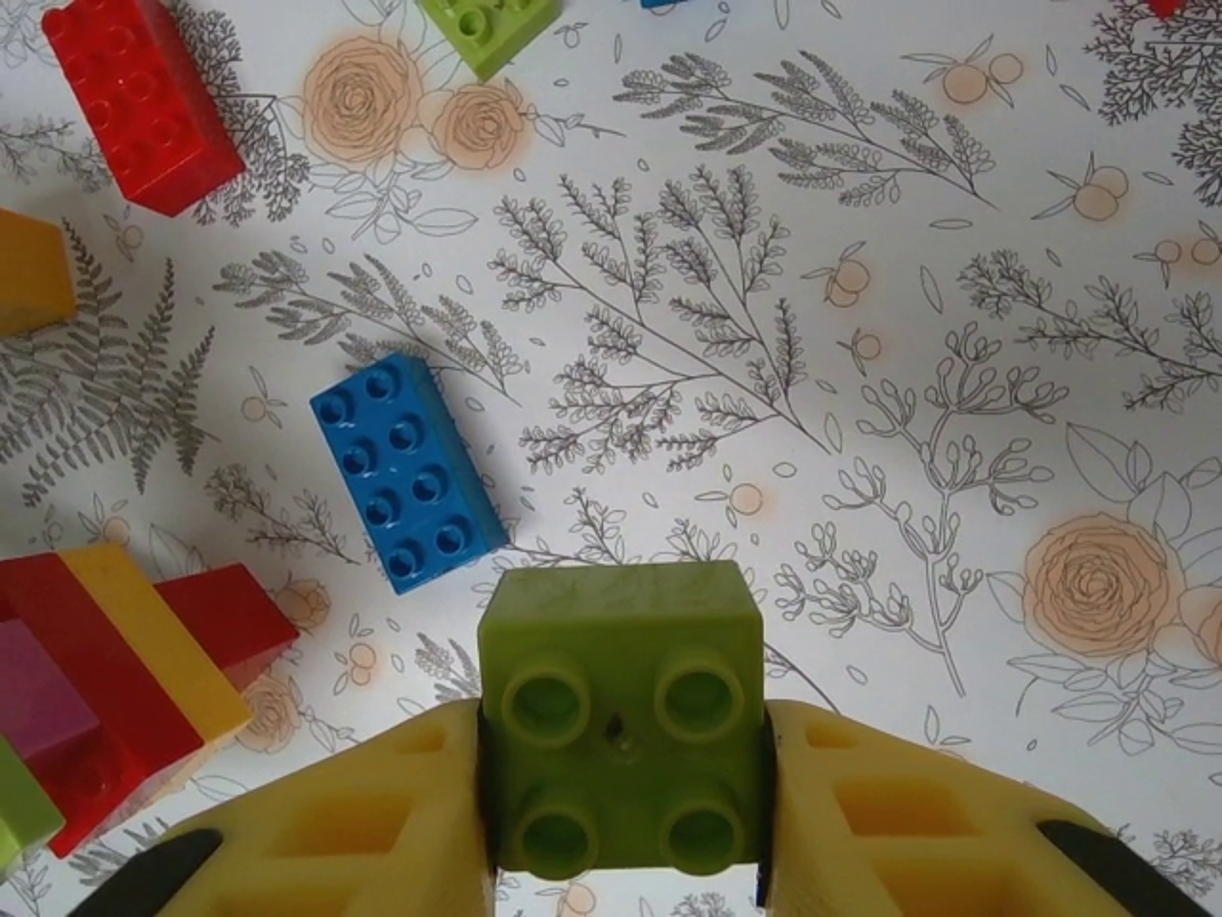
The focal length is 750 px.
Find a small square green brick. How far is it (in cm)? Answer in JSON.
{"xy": [621, 711], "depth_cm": 8.3}
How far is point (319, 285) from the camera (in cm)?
23.7
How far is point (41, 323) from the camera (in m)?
0.252
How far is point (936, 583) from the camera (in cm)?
20.8
